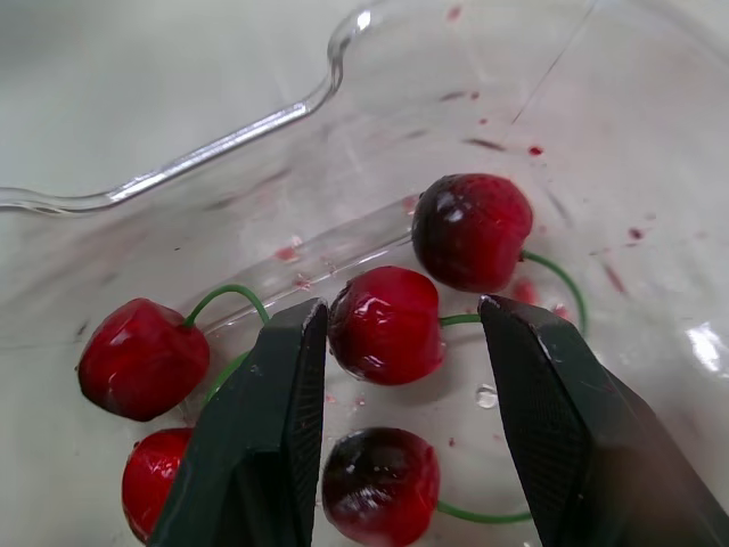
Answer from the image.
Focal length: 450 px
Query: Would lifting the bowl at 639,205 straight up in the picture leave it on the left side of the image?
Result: No.
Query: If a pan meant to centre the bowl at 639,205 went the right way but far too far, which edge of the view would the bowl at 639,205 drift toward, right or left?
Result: Left.
